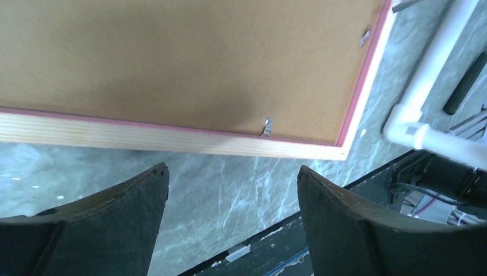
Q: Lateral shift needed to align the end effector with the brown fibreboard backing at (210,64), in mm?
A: Close to 18 millimeters to the left.
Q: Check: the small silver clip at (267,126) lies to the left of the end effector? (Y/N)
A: N
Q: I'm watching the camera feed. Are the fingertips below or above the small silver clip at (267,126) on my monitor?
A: The fingertips appear below the small silver clip at (267,126) in the camera image.
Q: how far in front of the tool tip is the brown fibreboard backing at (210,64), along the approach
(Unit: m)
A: Around 0.074 meters to go.
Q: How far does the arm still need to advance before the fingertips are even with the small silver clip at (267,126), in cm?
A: The small silver clip at (267,126) is 6.7 centimeters ahead.
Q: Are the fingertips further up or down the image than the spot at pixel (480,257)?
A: In the image, the fingertips appear further up.
